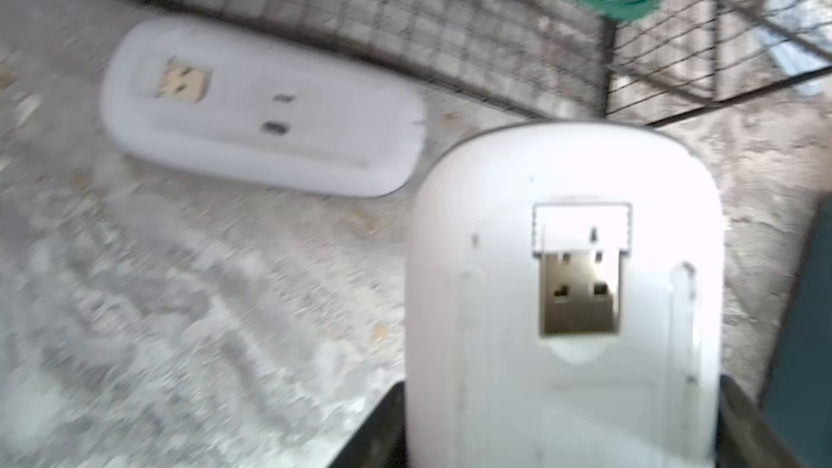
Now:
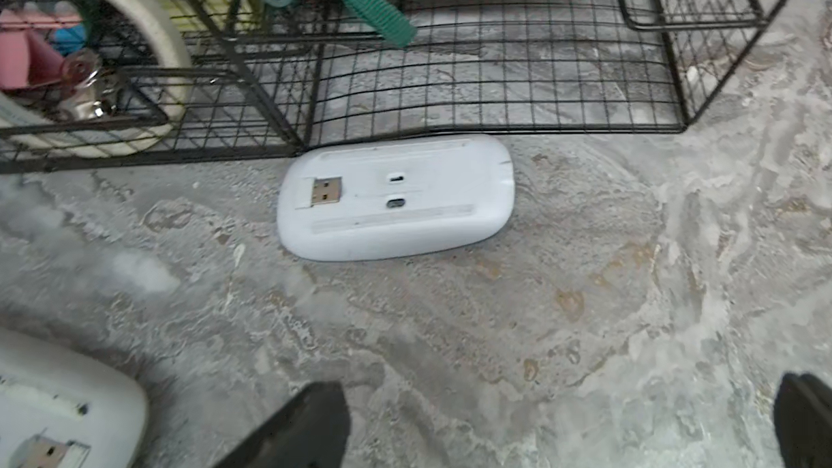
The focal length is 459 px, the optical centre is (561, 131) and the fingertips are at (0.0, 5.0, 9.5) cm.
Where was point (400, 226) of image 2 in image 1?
[273, 156]
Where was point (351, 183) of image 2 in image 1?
[222, 84]
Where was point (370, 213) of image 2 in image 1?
[238, 130]
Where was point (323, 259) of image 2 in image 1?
[158, 159]
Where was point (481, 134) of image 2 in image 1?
[399, 75]
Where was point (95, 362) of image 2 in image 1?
out of view
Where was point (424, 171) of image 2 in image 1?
[321, 101]
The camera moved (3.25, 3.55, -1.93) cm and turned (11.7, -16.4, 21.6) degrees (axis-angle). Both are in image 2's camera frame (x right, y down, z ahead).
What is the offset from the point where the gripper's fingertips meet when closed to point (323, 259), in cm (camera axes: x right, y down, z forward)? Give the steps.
Same point in image 1: (158, 159)
Lens distortion: small, but non-square pixels can throw off triangulation
Estimated depth ≈ 20.5 cm
Right of the camera ≈ -10.6 cm
Down from the camera ≈ 5.3 cm
Offset = (right, down, depth) - fingertips = (-10.6, 5.3, 20.5) - (0.0, 5.0, 9.5) = (-10.6, 0.3, 11.0) cm
Between the fingers? no
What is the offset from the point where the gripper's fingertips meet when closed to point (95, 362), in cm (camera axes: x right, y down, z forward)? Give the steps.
Same point in image 1: out of view, so can't triangulate
Estimated depth ≈ 18.2 cm
Right of the camera ≈ -18.6 cm
Down from the camera ≈ 8.6 cm
Offset = (right, down, depth) - fingertips = (-18.6, 8.6, 18.2) - (0.0, 5.0, 9.5) = (-18.6, 3.6, 8.7) cm
Between the fingers? no
